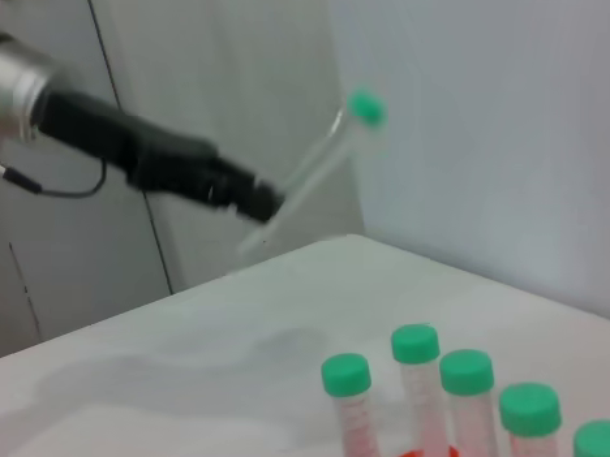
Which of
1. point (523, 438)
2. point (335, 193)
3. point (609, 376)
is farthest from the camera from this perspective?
point (335, 193)

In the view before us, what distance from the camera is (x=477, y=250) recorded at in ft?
2.352

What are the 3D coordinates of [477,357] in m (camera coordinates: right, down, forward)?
(0.063, 0.047, 0.294)

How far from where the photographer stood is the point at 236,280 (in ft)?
2.727

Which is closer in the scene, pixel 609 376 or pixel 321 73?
pixel 609 376

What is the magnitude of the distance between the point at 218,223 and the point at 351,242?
554mm

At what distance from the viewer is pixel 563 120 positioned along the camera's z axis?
1.887 ft

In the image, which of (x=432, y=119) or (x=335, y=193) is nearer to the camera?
(x=432, y=119)

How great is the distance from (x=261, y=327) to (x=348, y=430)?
1.297 ft

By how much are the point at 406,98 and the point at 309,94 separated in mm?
295

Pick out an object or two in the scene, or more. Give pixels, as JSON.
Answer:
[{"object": "tube", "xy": [317, 179]}]

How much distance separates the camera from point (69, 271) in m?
1.625

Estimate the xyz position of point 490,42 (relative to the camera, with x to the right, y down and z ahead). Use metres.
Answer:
(0.142, -0.143, 0.612)

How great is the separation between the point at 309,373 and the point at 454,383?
12.95 inches

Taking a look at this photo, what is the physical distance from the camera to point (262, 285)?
0.802 m

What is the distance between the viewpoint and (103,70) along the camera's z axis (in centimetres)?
154.1

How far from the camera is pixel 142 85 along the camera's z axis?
58.49 inches

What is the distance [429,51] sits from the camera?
2.227ft
